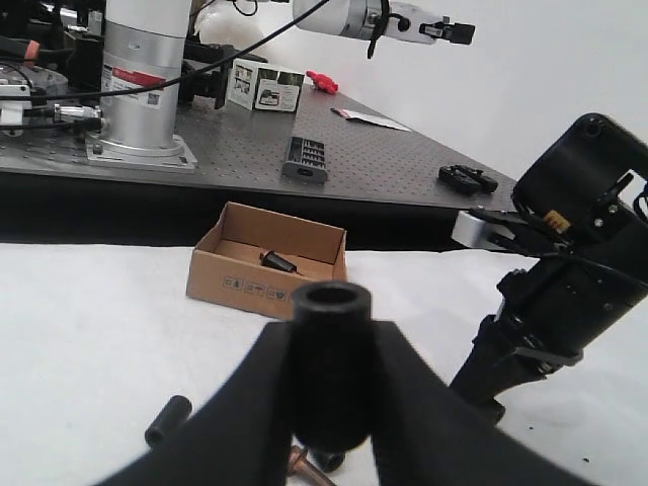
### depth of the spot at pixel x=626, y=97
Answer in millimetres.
Somewhere near 900 mm.

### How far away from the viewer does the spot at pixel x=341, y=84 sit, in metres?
It's about 1.830 m away.

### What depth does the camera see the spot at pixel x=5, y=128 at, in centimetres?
Roughly 58.8 cm.

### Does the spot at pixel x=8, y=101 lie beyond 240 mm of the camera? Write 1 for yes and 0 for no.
1

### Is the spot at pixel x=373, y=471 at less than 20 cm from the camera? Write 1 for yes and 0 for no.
0

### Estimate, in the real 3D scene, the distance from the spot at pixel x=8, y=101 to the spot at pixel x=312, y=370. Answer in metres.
Looks like 0.646 m.

